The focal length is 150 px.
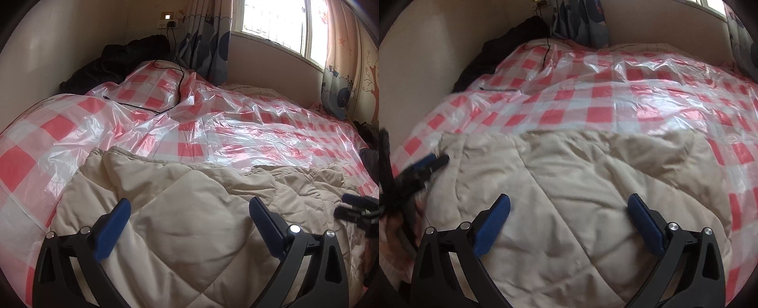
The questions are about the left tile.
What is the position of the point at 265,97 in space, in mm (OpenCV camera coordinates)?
(446, -359, 716)

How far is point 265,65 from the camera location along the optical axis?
30.35 inches

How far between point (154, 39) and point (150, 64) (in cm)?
29.3

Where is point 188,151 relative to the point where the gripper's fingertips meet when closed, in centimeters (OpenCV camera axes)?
(-0.1, -5.2, 19.5)

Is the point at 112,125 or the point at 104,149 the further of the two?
the point at 112,125

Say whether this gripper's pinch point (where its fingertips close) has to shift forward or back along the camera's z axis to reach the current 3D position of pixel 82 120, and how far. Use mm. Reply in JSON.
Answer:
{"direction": "forward", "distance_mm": 84}

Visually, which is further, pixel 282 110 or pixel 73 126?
pixel 282 110

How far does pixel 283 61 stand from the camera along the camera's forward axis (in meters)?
0.727

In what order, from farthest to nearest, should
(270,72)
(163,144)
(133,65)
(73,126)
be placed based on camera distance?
(270,72) → (133,65) → (163,144) → (73,126)

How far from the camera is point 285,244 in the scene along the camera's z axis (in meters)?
0.057

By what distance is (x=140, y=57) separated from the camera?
1.741 feet

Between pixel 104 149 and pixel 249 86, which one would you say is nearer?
pixel 104 149

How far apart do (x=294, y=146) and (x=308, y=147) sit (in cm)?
8.7

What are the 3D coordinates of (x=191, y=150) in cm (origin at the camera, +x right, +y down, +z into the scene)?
(0.4, -1.8, 32.8)

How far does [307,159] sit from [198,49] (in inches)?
31.96

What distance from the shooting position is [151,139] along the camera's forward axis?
331mm

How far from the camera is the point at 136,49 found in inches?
19.73

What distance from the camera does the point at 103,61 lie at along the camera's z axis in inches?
15.60

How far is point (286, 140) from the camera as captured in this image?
41.6cm

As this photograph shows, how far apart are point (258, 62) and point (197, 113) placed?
73.6 cm

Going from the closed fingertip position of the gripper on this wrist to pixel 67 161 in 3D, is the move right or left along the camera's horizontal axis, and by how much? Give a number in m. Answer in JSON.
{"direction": "left", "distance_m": 0.171}

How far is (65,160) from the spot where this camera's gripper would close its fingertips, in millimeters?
177

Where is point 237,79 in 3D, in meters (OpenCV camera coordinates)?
(0.327, -0.535, 0.842)

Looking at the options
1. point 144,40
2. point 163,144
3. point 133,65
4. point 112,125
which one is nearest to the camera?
point 112,125

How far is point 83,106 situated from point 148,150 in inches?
7.05

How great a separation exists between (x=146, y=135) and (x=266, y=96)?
30.27 inches

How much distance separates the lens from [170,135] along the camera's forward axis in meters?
0.367
